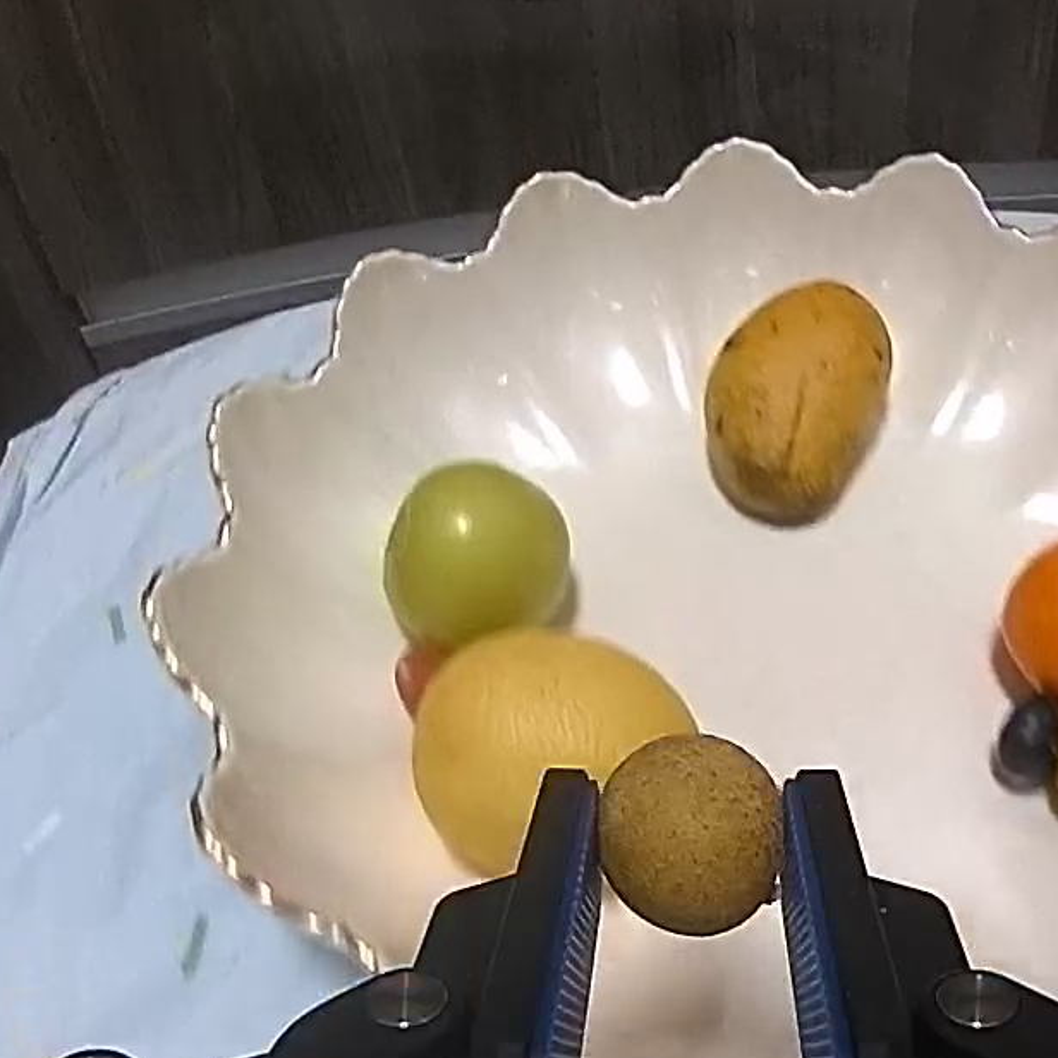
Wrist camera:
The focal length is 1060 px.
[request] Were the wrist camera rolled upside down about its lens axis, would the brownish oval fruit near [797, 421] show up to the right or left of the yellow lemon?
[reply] left
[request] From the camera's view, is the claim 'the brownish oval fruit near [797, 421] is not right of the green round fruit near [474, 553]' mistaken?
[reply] yes
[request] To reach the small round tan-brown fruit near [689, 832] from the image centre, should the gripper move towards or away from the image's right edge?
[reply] towards
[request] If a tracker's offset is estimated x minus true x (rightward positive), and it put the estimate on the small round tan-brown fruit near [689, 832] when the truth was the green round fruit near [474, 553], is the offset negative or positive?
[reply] positive
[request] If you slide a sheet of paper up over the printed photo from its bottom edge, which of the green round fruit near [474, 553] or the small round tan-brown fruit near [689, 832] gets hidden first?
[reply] the small round tan-brown fruit
